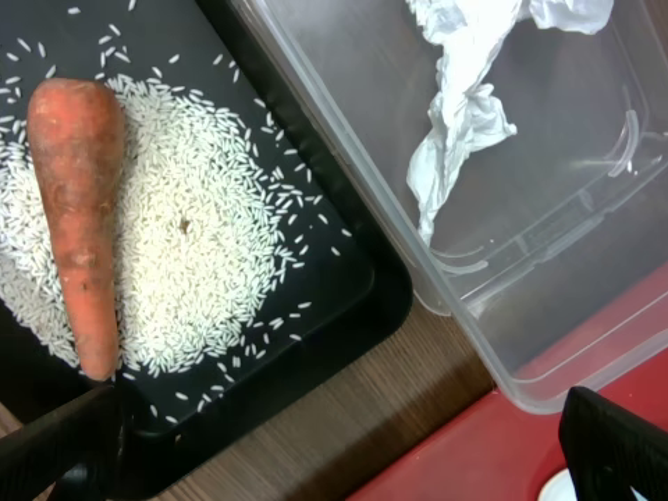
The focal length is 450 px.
Prompt: If this photo were mirrored by mistake, on which side of the carrot would the white tissue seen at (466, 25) appear, right or left?
Response: left

Prompt: A curtain drawn across the picture starting from the right side would cover which first, the carrot or the white tissue?
Response: the white tissue

Prompt: If this photo were placed immediately to the right of another photo, would the red serving tray seen at (489, 458) be closer to the join than to this photo's outer edge?
Response: no

Prompt: If this image loads line by line from the bottom up, which of the white tissue or the carrot appears on screen first?
Response: the carrot

Prompt: Pulling the red serving tray seen at (489, 458) toward the side edge of the photo it's closest to: right or left?
Response: right

